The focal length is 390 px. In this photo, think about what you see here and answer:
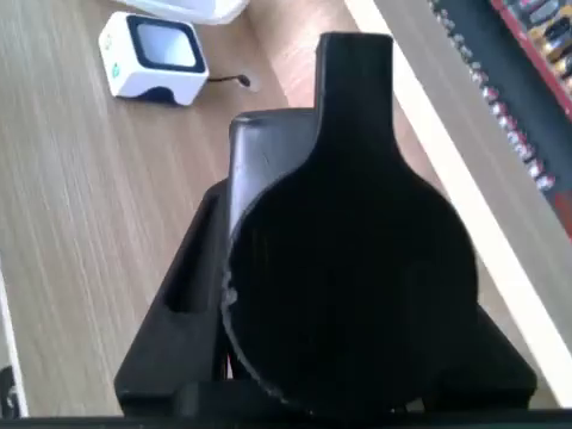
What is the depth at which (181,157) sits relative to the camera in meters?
0.489

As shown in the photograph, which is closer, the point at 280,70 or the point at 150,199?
the point at 150,199

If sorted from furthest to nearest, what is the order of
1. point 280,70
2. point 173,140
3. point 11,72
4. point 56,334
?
1. point 280,70
2. point 173,140
3. point 11,72
4. point 56,334

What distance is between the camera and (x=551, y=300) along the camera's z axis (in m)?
0.344

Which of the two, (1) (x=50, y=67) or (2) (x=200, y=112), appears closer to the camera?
(1) (x=50, y=67)

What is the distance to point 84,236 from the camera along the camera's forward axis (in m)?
0.365

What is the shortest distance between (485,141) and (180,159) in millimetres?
351

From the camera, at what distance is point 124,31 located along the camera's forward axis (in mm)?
443

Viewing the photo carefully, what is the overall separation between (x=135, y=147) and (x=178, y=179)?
0.206 feet

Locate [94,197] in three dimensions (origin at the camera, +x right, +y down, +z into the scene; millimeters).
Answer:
(-199, -18, 389)

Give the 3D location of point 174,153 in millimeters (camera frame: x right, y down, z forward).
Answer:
(-142, -79, 485)

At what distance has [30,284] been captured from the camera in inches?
12.49

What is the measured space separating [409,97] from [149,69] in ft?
0.953

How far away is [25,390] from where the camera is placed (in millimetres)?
285

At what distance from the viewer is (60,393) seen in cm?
30.0

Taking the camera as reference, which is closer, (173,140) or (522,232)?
(522,232)

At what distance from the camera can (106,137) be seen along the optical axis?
1.399ft

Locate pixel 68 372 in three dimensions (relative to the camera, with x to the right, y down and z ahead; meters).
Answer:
(-0.181, 0.132, 0.310)

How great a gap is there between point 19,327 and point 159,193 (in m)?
0.198

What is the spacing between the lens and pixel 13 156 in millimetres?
349

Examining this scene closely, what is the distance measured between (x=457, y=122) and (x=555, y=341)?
0.209m

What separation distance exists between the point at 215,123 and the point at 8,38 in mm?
261

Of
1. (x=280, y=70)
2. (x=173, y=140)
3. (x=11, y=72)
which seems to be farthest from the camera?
(x=280, y=70)
